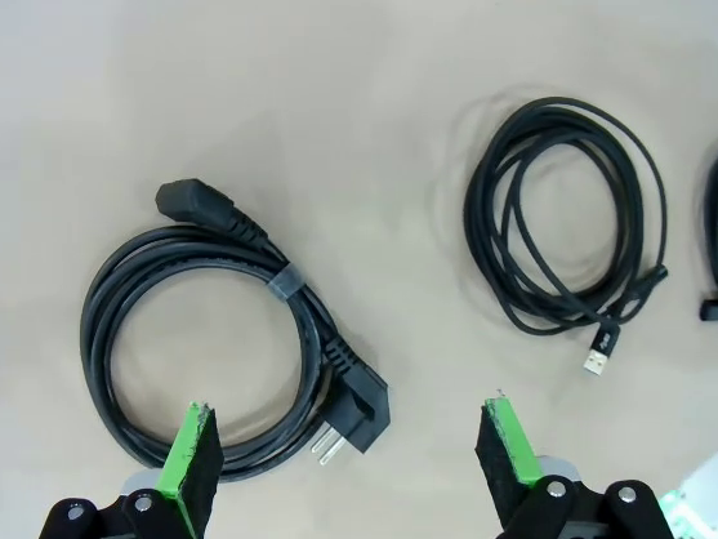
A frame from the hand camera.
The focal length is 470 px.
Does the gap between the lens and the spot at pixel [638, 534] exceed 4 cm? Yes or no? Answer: Yes.
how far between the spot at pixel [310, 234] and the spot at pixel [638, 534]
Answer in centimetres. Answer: About 20.9 cm.
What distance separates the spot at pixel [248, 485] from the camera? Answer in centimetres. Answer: About 26.4 cm.
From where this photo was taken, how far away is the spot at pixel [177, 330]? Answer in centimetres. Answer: About 24.6 cm.
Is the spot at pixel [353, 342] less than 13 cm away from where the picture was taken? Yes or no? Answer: No.
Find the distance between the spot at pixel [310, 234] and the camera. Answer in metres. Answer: About 0.250 m.
